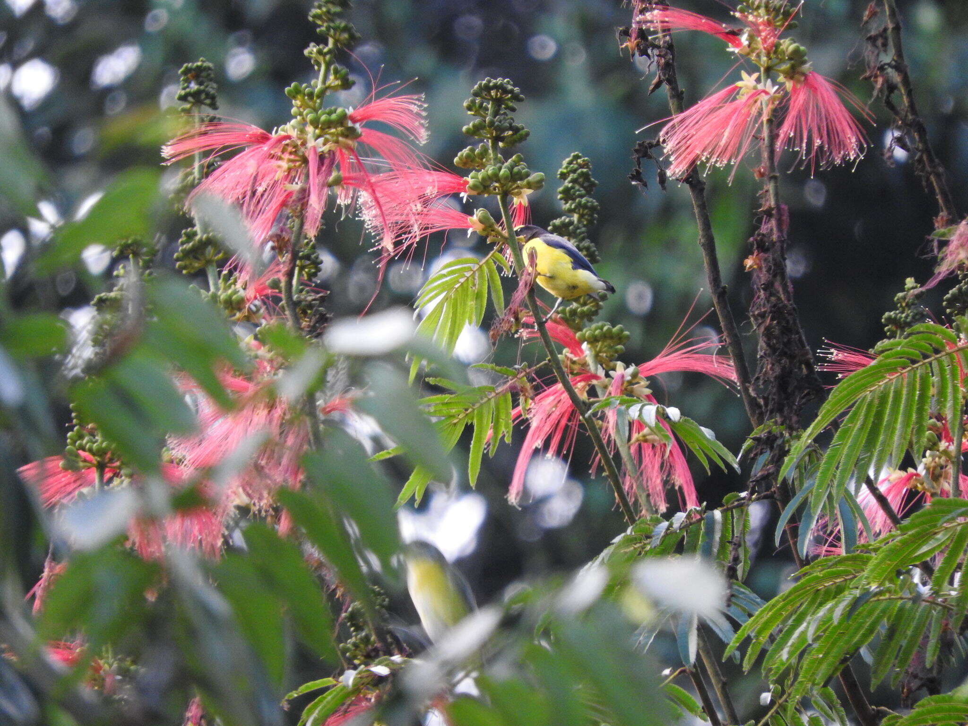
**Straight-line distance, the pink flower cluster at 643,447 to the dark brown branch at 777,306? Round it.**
0.25 meters

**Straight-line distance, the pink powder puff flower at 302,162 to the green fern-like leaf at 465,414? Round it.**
0.24 meters

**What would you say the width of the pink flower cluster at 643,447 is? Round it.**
0.17 meters

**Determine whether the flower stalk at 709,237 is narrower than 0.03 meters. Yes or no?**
yes

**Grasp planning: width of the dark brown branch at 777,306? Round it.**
0.03 meters

